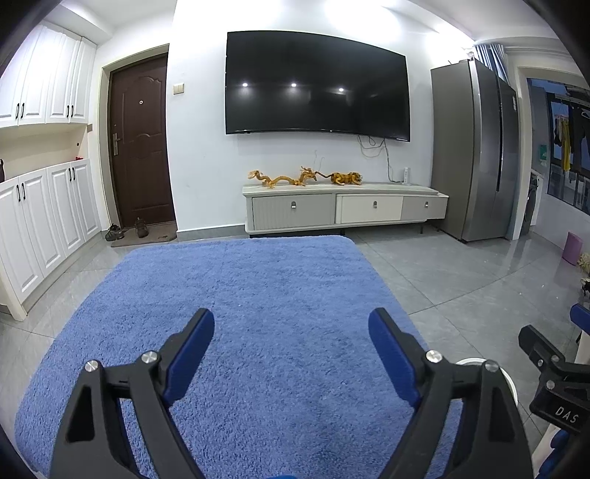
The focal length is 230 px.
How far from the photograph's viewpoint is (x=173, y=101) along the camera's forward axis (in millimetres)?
1287

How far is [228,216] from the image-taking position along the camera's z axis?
1.753 m

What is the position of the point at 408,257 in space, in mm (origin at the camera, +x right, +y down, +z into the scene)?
(835, 66, 1466)

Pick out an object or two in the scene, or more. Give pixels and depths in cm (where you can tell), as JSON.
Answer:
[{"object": "brown door", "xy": [140, 144], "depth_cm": 182.1}, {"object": "big wall TV", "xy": [317, 83], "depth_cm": 137.5}, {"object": "steel fridge", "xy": [476, 151]}, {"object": "low TV cabinet", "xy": [345, 208], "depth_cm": 162.0}]

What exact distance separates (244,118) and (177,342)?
1.667 metres

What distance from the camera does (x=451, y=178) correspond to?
1671 millimetres

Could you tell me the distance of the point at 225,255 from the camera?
48.1 centimetres

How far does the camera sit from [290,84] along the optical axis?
1.349 metres

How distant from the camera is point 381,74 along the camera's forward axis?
1391 millimetres

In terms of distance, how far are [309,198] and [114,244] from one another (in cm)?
195.6

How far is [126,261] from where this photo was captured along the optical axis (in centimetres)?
46.2

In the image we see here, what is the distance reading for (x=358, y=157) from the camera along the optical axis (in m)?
1.754

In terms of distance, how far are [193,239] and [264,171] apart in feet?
2.657

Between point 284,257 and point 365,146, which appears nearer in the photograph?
point 284,257

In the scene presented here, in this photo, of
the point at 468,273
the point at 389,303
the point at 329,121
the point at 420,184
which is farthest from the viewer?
the point at 420,184

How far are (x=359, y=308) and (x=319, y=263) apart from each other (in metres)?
0.143

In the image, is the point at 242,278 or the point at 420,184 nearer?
the point at 242,278

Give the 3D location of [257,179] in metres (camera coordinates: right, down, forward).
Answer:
(-0.260, -0.521, 1.643)
